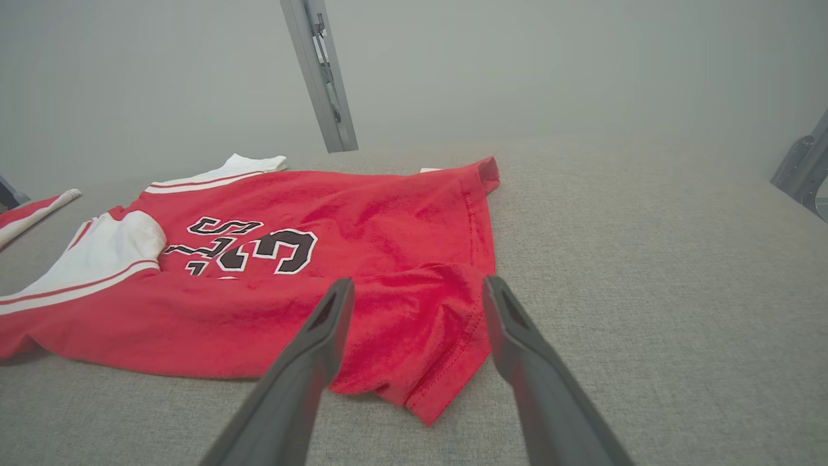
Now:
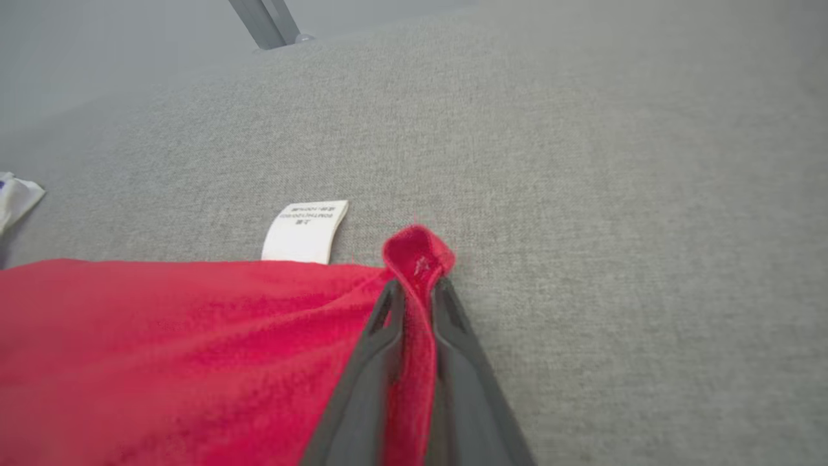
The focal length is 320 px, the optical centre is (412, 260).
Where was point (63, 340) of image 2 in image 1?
[325, 228]
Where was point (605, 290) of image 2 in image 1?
[549, 216]
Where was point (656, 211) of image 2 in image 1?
[565, 199]
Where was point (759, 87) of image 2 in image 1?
[604, 168]
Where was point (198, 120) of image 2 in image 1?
[351, 169]
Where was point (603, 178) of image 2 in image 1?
[546, 191]
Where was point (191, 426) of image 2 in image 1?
[403, 246]
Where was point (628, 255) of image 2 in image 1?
[556, 209]
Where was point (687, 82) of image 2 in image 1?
[576, 167]
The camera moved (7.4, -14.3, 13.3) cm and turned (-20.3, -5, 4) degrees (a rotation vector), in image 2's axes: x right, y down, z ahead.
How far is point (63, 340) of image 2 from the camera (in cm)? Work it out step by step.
Same point in image 1: (325, 228)
Lens distortion: too large to triangulate
Estimated depth ≈ 11.2 cm
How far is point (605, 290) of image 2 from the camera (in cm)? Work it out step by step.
Same point in image 1: (549, 216)
Lens distortion: small
With the camera's turn undone = (549, 216) rotated by (20.3, 5, -4) degrees = (596, 71)
Parallax in y = 71 - 290 = -219 px
Pixels from centre = 71 - 260 = -189 px
Depth = (focal length · move down - pixels from centre · move ahead) / parallax = (320 · (-14.3) - (-189) · 13.3) / (-219) = (-4576 - (-2513.7)) / (-219) = -2062.3 / (-219) = 9.4 cm
